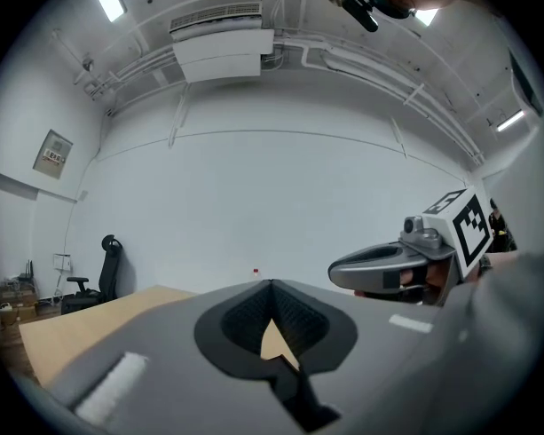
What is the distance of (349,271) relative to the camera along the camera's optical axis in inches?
4.94

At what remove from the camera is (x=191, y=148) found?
1.092 metres

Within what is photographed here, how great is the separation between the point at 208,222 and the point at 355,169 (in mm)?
1393

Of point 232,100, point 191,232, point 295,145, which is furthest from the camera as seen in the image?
point 232,100

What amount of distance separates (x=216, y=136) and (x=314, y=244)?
1315 millimetres

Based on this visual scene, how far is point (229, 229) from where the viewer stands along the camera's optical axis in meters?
0.985

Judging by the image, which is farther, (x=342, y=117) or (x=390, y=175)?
(x=342, y=117)

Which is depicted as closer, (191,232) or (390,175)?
(191,232)

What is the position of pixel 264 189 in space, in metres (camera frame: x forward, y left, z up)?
(1.045, 0.057, 0.222)

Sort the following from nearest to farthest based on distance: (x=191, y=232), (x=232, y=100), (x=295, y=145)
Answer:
1. (x=191, y=232)
2. (x=295, y=145)
3. (x=232, y=100)

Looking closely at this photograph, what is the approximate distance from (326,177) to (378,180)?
60.1cm

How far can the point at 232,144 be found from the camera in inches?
43.58

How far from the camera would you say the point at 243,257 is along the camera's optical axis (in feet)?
3.130

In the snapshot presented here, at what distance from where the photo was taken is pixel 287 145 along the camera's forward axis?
44.20 inches

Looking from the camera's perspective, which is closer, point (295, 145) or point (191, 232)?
point (191, 232)

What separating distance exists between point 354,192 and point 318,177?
0.363 metres

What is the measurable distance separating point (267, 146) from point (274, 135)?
156mm

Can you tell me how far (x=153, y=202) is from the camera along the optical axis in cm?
99.5

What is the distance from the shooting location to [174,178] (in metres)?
1.037

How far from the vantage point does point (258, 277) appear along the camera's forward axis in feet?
3.002

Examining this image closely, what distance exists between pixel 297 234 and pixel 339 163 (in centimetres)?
77.3

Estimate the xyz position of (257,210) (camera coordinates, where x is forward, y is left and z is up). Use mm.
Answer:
(1015, 109, 51)

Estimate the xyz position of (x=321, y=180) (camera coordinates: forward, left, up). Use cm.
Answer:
(107.7, -42.3, 31.4)
